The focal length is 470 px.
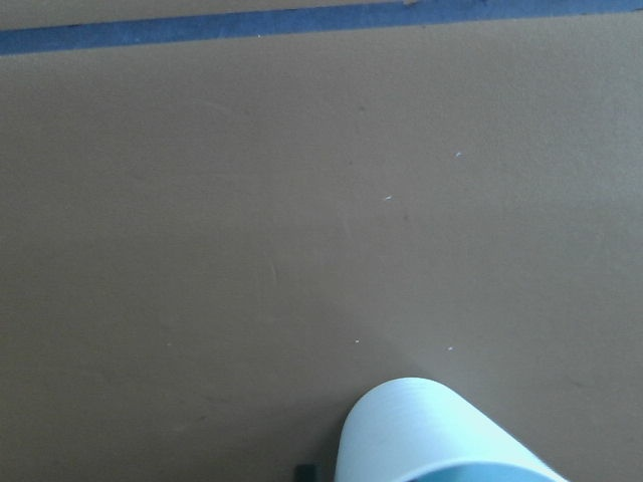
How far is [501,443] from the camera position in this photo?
0.433ft

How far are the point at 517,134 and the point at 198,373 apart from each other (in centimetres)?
16.4

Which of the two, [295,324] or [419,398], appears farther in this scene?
[295,324]

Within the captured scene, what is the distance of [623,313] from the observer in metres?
0.20

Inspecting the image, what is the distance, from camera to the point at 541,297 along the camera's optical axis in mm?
194

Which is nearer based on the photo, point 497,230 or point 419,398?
point 419,398

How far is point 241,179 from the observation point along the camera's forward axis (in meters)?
0.19

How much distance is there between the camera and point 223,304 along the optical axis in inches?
7.60

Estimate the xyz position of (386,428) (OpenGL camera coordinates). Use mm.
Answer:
(20, -59, -148)

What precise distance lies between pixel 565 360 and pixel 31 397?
0.734 feet

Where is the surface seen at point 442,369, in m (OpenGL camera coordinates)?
(0.050, -0.052, -0.196)

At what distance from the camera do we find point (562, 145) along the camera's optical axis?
0.625 feet

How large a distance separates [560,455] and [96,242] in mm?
213

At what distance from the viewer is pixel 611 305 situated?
0.20 m

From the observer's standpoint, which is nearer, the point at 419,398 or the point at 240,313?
the point at 419,398

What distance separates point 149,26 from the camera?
186mm

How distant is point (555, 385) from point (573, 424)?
1.9 cm

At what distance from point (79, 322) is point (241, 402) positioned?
2.93 inches

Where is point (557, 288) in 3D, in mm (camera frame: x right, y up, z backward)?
(98, -19, -194)

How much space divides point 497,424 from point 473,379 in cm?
2.2

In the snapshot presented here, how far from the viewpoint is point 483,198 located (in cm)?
19.1
